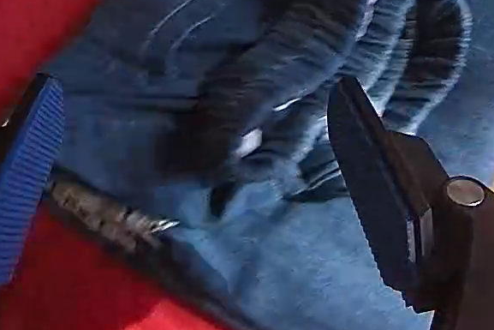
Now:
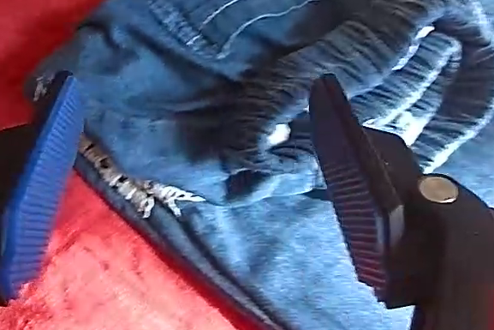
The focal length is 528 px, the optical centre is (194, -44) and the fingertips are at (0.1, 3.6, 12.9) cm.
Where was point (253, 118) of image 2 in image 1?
[218, 133]
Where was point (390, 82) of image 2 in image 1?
[353, 59]
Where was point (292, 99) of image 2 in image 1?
[253, 105]
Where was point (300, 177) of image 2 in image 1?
[269, 184]
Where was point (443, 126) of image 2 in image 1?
[409, 95]
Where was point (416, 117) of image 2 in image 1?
[382, 91]
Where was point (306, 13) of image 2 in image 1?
[244, 8]
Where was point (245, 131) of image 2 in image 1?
[213, 147]
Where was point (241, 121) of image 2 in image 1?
[207, 137]
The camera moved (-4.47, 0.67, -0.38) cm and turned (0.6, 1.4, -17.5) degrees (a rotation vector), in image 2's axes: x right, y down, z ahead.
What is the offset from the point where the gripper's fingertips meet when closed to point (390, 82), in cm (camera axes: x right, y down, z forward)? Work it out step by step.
Same point in image 1: (353, 59)
Lens distortion: too large to triangulate
Depth by eye ~ 17.7 cm
Right of the camera ~ 7.1 cm
Down from the camera ~ 4.6 cm
From the fingertips = (right, down, depth) - fingertips = (7.1, 4.6, 17.7) - (0.1, 3.6, 12.9) = (7.0, 1.0, 4.8) cm
Between the fingers? no
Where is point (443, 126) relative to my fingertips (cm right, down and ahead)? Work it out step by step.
Same point in image 1: (409, 95)
Lens distortion: too large to triangulate
Depth by eye ~ 18.5 cm
Right of the camera ~ 9.9 cm
Down from the camera ~ 6.8 cm
From the fingertips = (right, down, depth) - fingertips = (9.9, 6.8, 18.5) - (0.1, 3.6, 12.9) = (9.8, 3.2, 5.6) cm
Between the fingers? no
